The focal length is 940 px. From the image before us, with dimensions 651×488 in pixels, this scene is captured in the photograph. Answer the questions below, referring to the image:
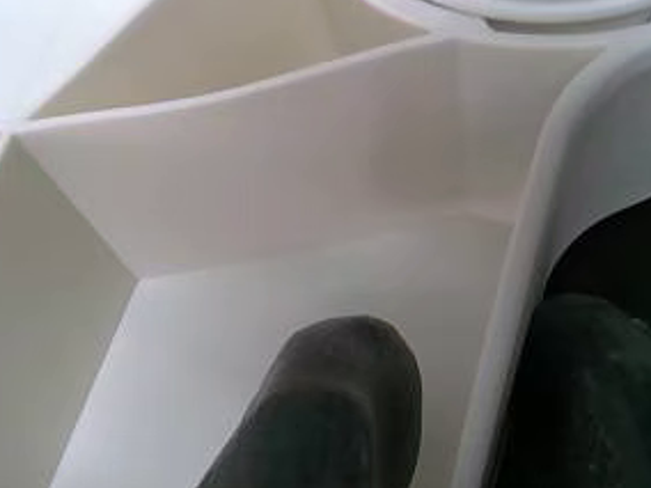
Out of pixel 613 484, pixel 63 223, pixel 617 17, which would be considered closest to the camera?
pixel 613 484

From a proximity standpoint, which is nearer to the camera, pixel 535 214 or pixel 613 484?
pixel 613 484

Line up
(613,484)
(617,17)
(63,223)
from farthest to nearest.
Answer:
(63,223) > (617,17) > (613,484)

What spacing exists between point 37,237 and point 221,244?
0.025m

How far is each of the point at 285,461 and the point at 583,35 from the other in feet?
0.176

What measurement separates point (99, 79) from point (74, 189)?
0.016 m

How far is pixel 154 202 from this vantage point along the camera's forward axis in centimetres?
12.8

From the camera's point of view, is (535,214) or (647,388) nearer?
(647,388)

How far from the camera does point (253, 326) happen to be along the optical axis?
0.133 meters

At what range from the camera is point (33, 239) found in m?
0.123

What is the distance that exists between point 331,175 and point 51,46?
7.4cm

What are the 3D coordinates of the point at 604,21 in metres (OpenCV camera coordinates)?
(0.028, -0.022, 0.092)

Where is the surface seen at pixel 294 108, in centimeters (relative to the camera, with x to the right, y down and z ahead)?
(-0.4, -1.6, 11.2)

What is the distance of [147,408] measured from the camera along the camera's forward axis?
0.134 metres

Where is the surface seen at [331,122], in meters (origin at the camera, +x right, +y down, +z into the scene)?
(0.001, -0.014, 0.113)

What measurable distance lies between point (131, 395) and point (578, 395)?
7.9 centimetres

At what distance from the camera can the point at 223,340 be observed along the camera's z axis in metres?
0.134

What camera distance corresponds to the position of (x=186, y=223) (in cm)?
13.2

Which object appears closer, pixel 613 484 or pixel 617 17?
pixel 613 484

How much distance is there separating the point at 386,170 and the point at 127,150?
0.107ft

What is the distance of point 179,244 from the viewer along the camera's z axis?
0.136 m

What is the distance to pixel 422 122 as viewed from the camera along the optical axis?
112mm

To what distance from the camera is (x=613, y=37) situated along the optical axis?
0.092 meters
